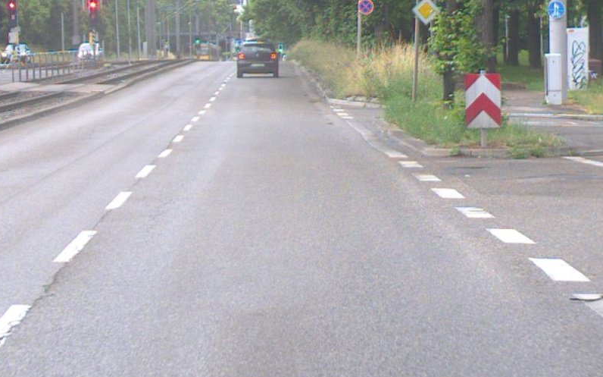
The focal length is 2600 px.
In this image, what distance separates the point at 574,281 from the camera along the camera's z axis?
17.0m

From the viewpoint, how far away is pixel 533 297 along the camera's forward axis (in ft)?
52.1

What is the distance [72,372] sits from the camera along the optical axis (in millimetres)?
12300

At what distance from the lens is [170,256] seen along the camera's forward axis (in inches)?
729

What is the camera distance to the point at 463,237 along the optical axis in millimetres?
20821

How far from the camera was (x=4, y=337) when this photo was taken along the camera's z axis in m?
13.6

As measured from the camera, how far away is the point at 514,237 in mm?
20675

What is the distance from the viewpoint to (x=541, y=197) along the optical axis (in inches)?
1044

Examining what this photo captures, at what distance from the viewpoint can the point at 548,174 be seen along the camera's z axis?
30.4 metres
